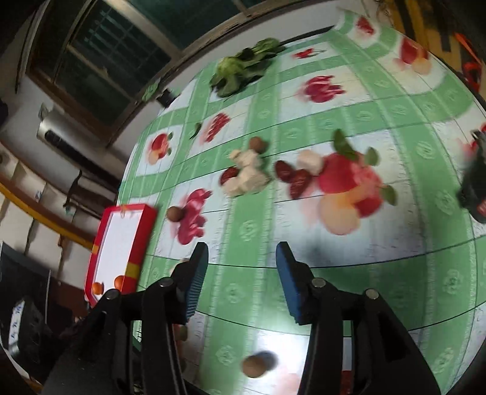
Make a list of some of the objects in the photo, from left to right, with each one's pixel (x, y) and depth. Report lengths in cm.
small orange fruit: [97, 288]; 29.9 cm
small orange fruit: [118, 281]; 24.3 cm
red white box: [122, 238]; 36.2 cm
brown round nut: [174, 214]; 26.4 cm
green leafy vegetable: [233, 73]; 37.1 cm
brown round nut: [256, 143]; 23.1 cm
red dried date: [302, 178]; 18.1 cm
green leafy vegetable: [340, 145]; 17.8 cm
green leafy vegetable: [371, 157]; 15.1 cm
green leafy vegetable: [387, 192]; 12.9 cm

